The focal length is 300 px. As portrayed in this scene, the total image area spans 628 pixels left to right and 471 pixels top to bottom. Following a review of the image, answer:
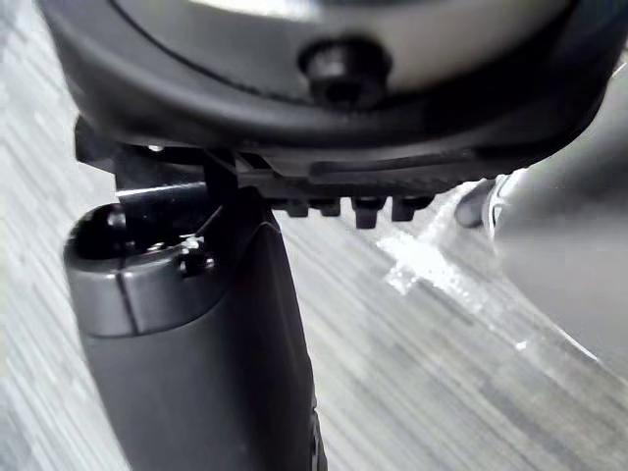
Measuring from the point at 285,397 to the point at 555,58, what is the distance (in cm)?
8.5

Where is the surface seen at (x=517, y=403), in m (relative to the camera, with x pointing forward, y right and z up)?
(0.542, 0.362, -0.300)

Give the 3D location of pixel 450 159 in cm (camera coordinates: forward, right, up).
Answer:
(6.2, 2.7, 1.7)

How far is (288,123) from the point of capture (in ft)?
0.16

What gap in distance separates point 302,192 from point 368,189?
0.058 ft

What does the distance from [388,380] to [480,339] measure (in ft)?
0.65

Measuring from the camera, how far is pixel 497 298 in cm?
55.5

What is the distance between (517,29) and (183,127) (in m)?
0.06

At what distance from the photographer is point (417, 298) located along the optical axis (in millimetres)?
594

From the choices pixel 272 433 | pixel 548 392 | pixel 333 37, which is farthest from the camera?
pixel 548 392

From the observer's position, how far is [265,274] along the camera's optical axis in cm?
6.7

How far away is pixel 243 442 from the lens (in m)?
0.06

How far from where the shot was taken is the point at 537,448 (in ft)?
1.75

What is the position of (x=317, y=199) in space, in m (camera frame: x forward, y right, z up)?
(0.088, -0.001, 0.012)

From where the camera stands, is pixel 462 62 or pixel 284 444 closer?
pixel 462 62

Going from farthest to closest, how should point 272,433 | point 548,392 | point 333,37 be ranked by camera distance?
point 548,392 > point 272,433 > point 333,37

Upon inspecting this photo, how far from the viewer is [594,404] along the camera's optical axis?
0.51 m

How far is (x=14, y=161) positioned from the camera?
3.224ft

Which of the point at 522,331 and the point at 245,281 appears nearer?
the point at 245,281

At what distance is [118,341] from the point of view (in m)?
0.05

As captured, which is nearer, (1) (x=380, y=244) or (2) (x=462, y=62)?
(2) (x=462, y=62)

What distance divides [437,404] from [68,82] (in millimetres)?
692

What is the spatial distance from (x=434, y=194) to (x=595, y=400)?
26.91 inches
